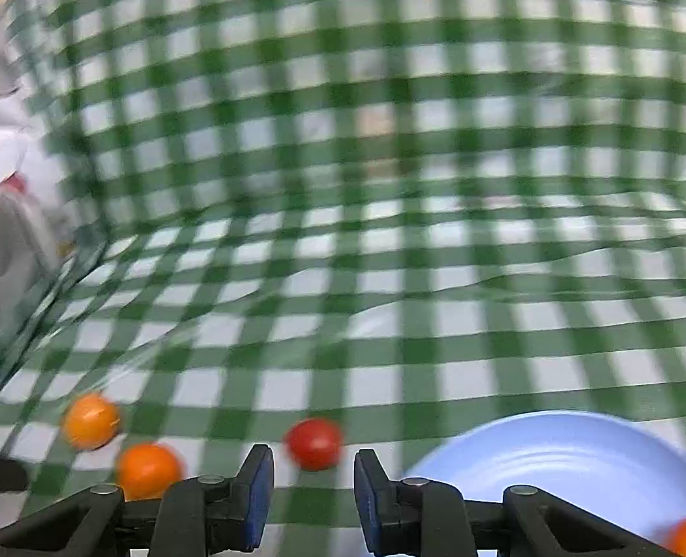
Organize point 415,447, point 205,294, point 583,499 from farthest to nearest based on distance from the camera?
point 205,294 → point 415,447 → point 583,499

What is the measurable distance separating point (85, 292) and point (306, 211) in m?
0.254

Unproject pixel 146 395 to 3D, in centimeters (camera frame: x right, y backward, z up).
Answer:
(-14.4, -32.9, -8.4)

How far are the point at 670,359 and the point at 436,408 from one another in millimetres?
180

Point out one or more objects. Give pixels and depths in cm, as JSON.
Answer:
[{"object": "pale blue plate", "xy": [547, 462], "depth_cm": 23.7}]

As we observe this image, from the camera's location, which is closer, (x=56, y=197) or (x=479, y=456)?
(x=479, y=456)

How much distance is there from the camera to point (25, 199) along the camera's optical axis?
1.426 ft

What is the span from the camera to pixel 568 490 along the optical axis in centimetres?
22.5

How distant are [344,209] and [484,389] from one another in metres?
0.271

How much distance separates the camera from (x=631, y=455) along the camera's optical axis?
0.221m

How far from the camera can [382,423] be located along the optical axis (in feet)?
0.955

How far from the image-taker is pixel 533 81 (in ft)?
1.481

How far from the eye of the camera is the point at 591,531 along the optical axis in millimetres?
69

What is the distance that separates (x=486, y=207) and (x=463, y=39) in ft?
0.578

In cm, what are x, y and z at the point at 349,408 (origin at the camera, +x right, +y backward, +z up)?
(0.5, -30.5, -8.3)

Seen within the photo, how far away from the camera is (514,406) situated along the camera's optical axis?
28.2cm

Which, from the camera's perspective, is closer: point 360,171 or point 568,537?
point 568,537

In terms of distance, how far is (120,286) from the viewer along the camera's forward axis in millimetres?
463
